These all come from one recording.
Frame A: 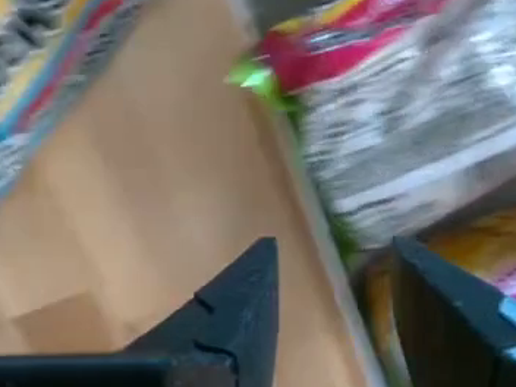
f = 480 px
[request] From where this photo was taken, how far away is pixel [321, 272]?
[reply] approximately 227 millimetres
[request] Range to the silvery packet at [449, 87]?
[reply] approximately 146 millimetres
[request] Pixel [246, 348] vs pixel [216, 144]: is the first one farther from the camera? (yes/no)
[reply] no
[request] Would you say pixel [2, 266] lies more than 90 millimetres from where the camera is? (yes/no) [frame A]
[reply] yes
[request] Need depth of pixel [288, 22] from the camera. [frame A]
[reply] approximately 136 millimetres
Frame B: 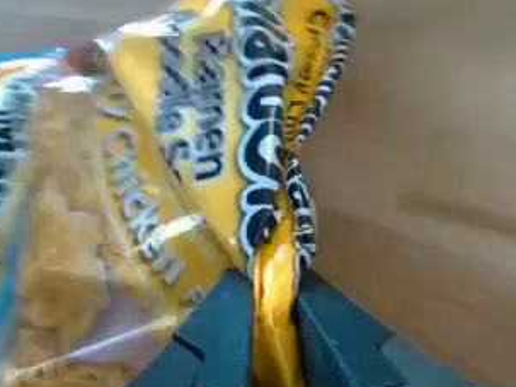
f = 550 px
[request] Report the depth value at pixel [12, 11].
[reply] approximately 265 millimetres
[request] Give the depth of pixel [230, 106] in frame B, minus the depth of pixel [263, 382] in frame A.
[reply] 39 millimetres
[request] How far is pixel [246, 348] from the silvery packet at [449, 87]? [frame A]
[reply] approximately 116 millimetres
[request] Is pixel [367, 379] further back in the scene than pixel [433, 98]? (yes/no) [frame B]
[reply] no
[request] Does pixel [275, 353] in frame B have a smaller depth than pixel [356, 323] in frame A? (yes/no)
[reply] yes
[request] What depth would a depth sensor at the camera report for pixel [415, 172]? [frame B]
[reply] approximately 153 millimetres
